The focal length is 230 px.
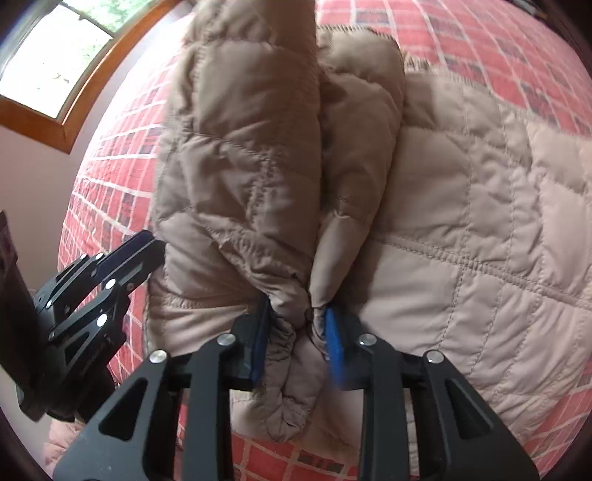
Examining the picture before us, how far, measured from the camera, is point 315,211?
95 mm

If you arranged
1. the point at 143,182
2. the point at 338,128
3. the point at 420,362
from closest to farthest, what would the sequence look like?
the point at 420,362 < the point at 338,128 < the point at 143,182

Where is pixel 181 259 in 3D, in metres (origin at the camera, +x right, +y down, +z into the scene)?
(-0.060, 0.008, 0.107)

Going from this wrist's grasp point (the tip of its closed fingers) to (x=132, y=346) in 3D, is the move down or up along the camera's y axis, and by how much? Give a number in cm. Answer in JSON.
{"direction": "down", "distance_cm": 10.5}

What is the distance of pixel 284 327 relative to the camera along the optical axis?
0.10 meters

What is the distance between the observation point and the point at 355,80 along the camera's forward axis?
0.290 ft

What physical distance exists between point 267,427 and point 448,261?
0.12m

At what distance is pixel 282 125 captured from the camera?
0.08 meters

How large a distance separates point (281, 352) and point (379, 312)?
5.1 cm

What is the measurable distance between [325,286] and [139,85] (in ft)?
2.14

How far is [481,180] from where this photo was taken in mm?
83

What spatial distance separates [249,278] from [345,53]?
12.7 cm

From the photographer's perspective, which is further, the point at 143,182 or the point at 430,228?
the point at 143,182

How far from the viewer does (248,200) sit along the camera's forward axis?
3.55 inches

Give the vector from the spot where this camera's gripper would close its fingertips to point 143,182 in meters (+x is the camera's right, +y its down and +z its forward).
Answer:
(-0.220, -0.123, 0.132)

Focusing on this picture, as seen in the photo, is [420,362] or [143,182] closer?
[420,362]

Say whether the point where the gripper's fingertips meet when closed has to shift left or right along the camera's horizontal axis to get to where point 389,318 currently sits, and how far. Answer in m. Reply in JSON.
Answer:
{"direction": "right", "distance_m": 0.043}

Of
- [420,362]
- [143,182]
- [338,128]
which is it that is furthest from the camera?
[143,182]

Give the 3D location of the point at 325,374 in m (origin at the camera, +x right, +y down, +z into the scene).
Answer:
(0.015, 0.070, 0.106)

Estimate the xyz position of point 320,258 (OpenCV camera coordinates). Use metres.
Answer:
(0.010, 0.007, 0.096)

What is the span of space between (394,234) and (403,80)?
3.62 inches

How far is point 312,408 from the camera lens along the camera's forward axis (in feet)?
0.35

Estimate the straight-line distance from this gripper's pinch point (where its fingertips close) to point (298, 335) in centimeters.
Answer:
2.1

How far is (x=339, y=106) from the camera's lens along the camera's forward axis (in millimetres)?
89

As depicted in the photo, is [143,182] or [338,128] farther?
[143,182]

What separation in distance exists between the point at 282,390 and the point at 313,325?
0.04 m

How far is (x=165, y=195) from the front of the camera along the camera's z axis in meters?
0.10
